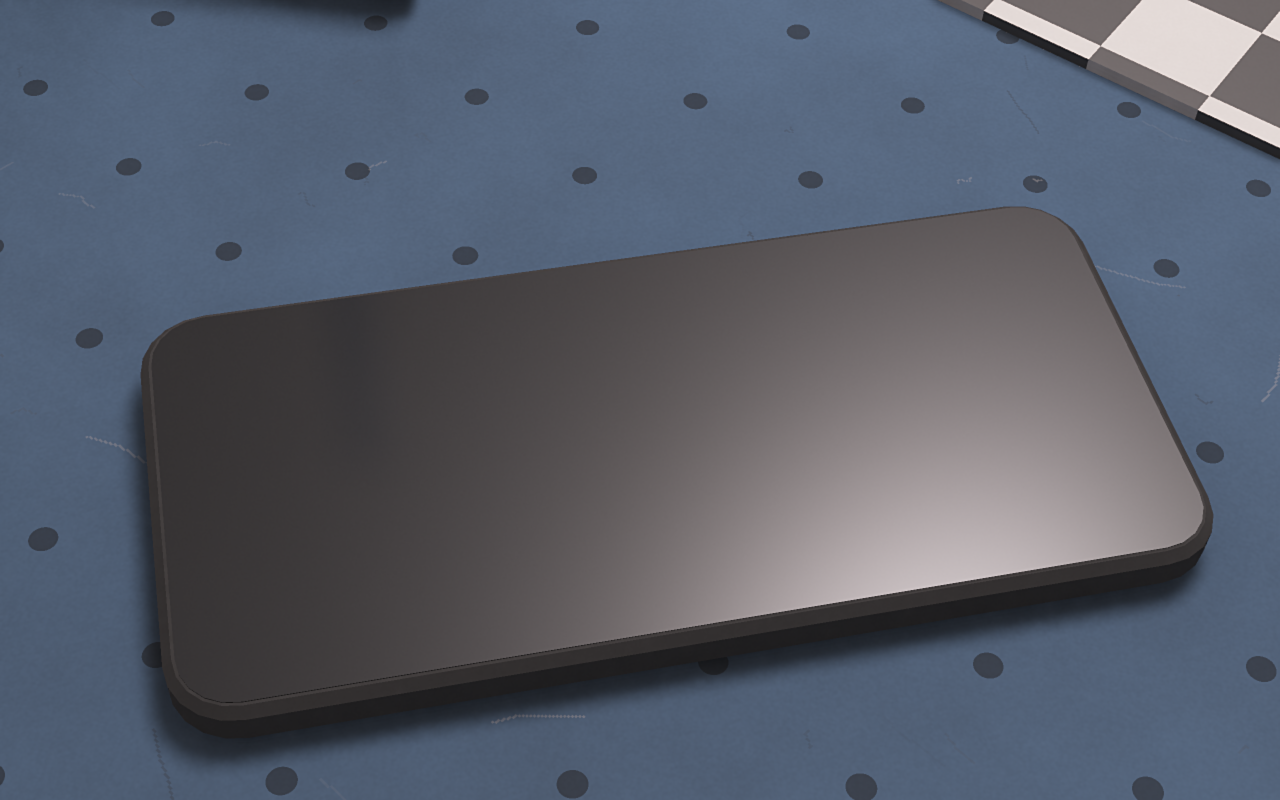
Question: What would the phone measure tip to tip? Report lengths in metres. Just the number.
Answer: 0.160

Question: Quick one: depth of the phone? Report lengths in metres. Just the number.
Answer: 0.308

